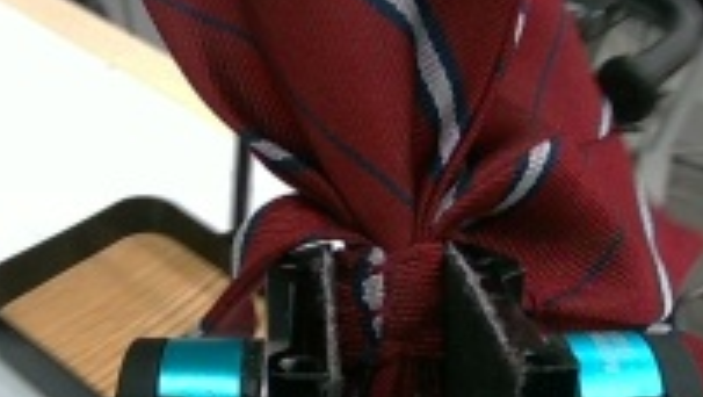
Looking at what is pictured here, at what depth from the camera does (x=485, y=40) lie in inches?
3.71

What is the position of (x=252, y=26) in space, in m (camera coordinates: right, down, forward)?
(-0.012, -0.021, 0.095)

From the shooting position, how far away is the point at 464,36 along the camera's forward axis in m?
0.09

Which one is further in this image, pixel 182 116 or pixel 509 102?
pixel 182 116

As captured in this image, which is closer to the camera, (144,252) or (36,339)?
(36,339)

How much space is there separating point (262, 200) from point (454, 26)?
32.1cm

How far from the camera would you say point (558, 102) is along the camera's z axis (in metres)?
0.11

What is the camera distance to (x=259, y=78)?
0.10 m

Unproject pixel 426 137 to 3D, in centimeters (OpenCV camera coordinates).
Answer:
(0.9, -0.8, 9.8)

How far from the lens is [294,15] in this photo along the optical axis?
9.2cm

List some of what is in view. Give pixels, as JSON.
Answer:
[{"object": "striped bow tie", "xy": [391, 74]}]

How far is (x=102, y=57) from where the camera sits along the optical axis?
527 mm

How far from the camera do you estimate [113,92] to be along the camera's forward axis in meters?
0.47

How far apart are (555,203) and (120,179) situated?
338mm

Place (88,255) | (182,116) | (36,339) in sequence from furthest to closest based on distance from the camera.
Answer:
(182,116)
(88,255)
(36,339)

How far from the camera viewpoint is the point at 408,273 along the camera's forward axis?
99 millimetres

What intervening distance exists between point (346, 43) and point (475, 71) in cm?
1.6

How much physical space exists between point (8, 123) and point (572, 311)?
39.9 centimetres
